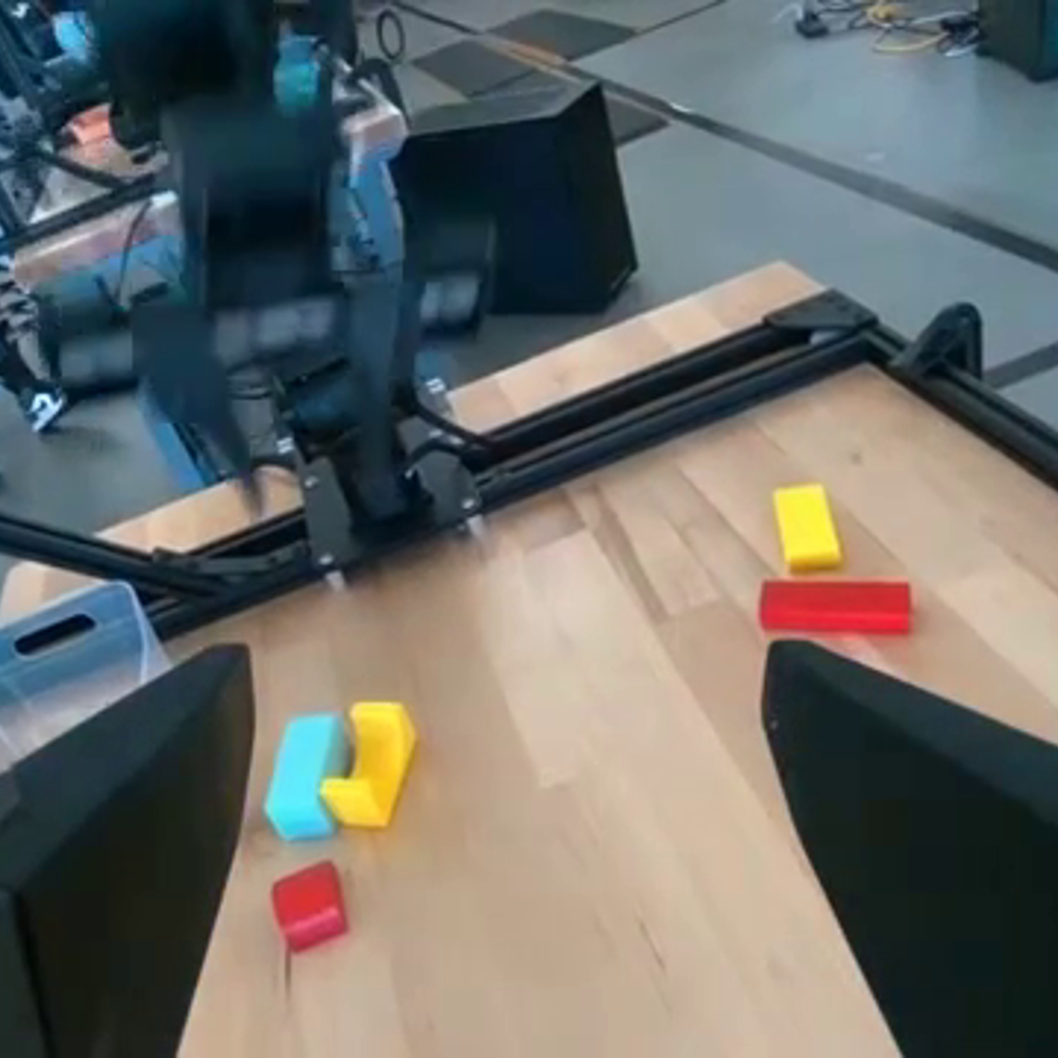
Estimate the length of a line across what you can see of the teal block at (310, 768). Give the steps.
Actual size ≈ 6.7 cm
Edges: (296, 838), (322, 715)
Size in the image = √((322 - 296)² + (838 - 715)²) = 126 px
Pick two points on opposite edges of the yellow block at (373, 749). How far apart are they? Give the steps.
Actual size ≈ 6.6 cm
Edges: (349, 823), (389, 703)
Size in the image = √((389 - 349)² + (823 - 703)²) = 126 px
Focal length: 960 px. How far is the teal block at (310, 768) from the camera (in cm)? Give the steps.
Depth = focal length · actual size / size in the image = 960 · 6.7 / 126 = 51.0 cm
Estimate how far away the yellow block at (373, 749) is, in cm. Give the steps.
Depth = focal length · actual size / size in the image = 960 · 6.6 / 126 = 50.3 cm
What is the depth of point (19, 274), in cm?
176.6
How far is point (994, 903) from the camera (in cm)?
7.1
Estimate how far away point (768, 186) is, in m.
3.06
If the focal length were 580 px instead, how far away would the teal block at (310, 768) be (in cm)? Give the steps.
Depth = focal length · actual size / size in the image = 580 · 6.7 / 126 = 30.8 cm
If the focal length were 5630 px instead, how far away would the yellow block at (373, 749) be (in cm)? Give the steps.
Depth = focal length · actual size / size in the image = 5630 · 6.6 / 126 = 294.9 cm
